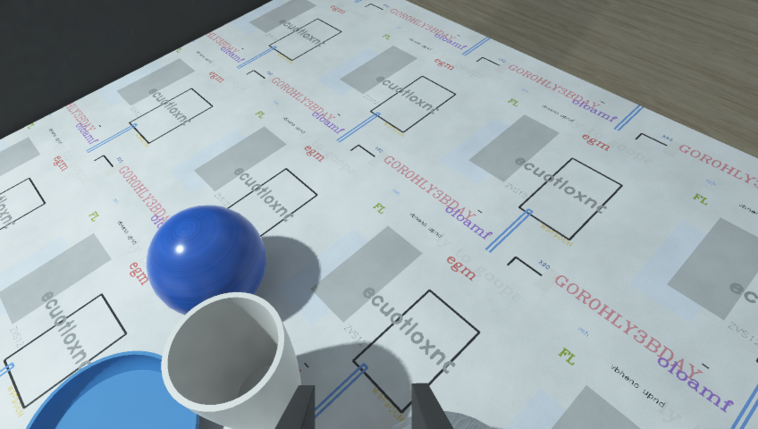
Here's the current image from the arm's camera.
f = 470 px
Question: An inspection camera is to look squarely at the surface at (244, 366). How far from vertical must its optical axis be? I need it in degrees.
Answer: 79°.

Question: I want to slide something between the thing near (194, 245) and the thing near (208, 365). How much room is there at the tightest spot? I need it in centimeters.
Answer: 2.5 centimetres.

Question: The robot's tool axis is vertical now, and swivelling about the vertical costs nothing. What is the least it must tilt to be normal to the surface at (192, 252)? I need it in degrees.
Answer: 25°.

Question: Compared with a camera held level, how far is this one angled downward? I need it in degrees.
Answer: 52°.

